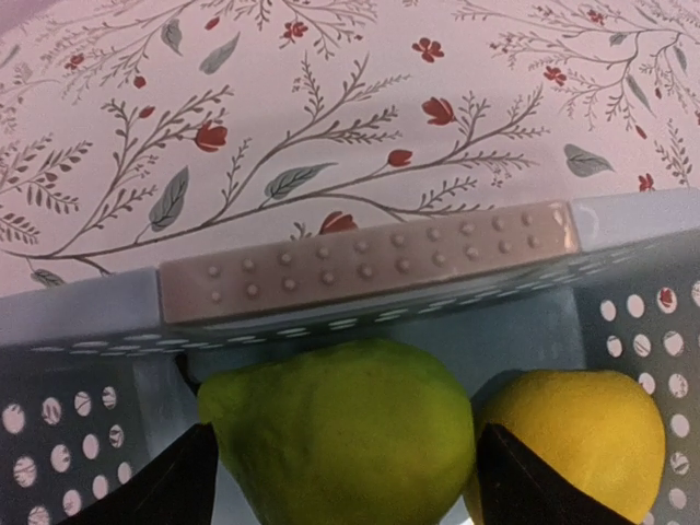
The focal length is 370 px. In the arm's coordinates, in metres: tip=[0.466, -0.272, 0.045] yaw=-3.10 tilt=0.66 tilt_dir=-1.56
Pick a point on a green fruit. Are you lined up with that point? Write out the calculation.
Green fruit: at (353, 432)
Where the gripper would land if lowered straight down: (347, 446)
Gap right in the picture ≈ 0.001 m
Gap up in the picture ≈ 0.010 m
Picture right, in the arm's axes = (cos(yaw), sin(yaw)) = (cos(-3.10), sin(-3.10)) = (-0.999, -0.042)
Picture up, in the arm's axes = (-sin(yaw), cos(yaw)) = (0.042, -0.999)
Move = gap right × picture right + gap up × picture up = 0.001 × (-0.999, -0.042) + 0.010 × (0.042, -0.999) = (-0.001, -0.010) m
New position = tip + move = (0.466, -0.272) + (-0.001, -0.010) = (0.465, -0.282) m
Length of the move = √((-0.001)² + (-0.010)²) = 0.010 m
Lined up (within 0.02 m)? 0.010 < 0.02, so yes
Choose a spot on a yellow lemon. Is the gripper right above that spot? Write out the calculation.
Yellow lemon: at (592, 423)
Where the gripper would land if lowered straight down: (347, 446)
Gap right in the picture ≈ 0.069 m
Gap up in the picture ≈ 0.003 m
Picture right, in the arm's axes = (cos(yaw), sin(yaw)) = (cos(-3.10), sin(-3.10)) = (-0.999, -0.042)
Picture up, in the arm's axes = (-sin(yaw), cos(yaw)) = (0.042, -0.999)
Move = gap right × picture right + gap up × picture up = 0.069 × (-0.999, -0.042) + 0.003 × (0.042, -0.999) = (-0.069, -0.006) m
New position = tip + move = (0.466, -0.272) + (-0.069, -0.006) = (0.397, -0.278) m
Length of the move = √((-0.069)² + (-0.006)²) = 0.069 m
Lined up (within 0.02 m)? 0.069 ≥ 0.02, so no
